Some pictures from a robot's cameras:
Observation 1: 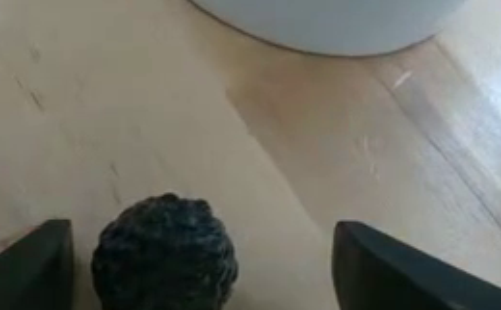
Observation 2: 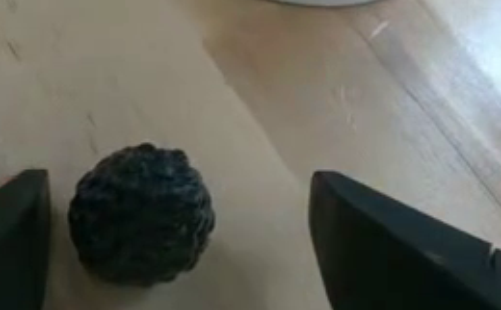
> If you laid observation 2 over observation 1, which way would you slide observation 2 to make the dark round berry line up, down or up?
down
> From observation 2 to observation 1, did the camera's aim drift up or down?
up
